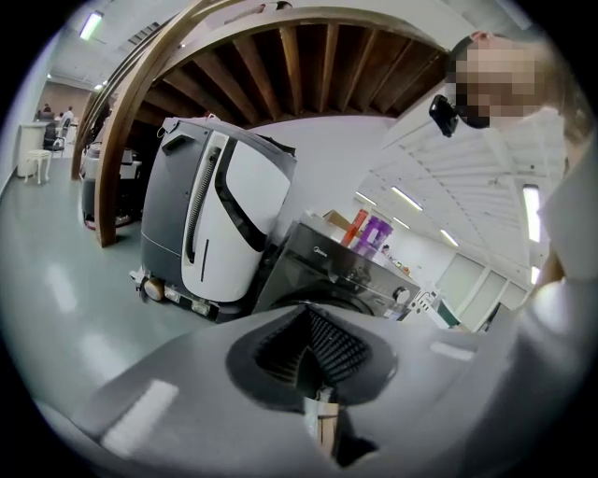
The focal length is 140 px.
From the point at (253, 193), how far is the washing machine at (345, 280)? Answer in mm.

476 millimeters

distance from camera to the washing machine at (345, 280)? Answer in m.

0.449 meters

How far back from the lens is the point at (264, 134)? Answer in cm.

150.8 centimeters

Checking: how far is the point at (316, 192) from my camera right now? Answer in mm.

1766 millimeters

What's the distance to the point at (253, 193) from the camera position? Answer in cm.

53.6 centimeters

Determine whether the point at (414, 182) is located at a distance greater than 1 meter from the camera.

yes

